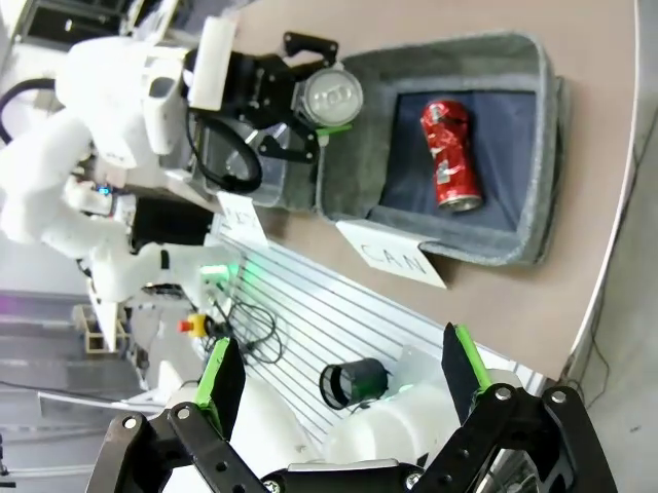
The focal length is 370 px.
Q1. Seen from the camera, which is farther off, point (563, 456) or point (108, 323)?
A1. Checking point (563, 456) against point (108, 323), the farther from the camera turns out to be point (108, 323).

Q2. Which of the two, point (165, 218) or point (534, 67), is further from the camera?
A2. Between point (534, 67) and point (165, 218), the one that lies farther from the camera is point (165, 218).

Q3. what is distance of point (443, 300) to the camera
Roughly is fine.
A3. Measured from the camera, point (443, 300) is 0.44 meters away.

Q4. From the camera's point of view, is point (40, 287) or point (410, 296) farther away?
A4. Of point (410, 296) and point (40, 287), the one with the larger depth is point (40, 287).

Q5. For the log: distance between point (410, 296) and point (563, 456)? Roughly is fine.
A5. The estimated distance from point (563, 456) to point (410, 296) is 0.41 meters.

